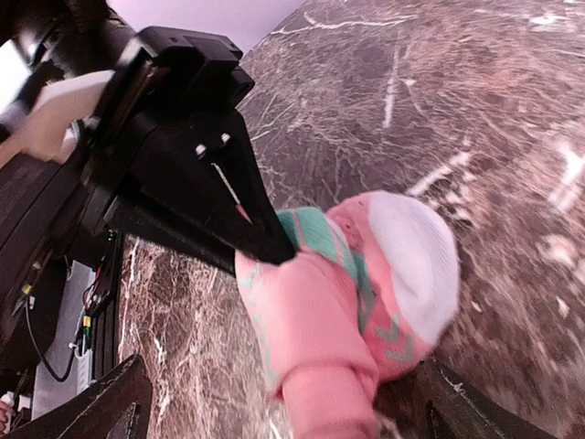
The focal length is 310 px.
Camera distance of the point at (413, 41) (inches)? Round it.
8
Camera distance of the point at (440, 167) (inches)? Round it.
6
Camera distance of the point at (214, 288) (inches)? Round it.
9
Camera distance of the point at (334, 14) (inches)? Round it.
13
Camera distance of the point at (283, 166) (inches)? Round it.
9
Camera distance of the point at (77, 41) (inches)? Round it.
4
Say whether the point at (317, 88) is located less than 25 inches from the camera that shot this. Reply YES or NO.
YES
I'd like to know the distance between the point at (77, 41) and the point at (317, 88). Answer in inches. Round it.
8
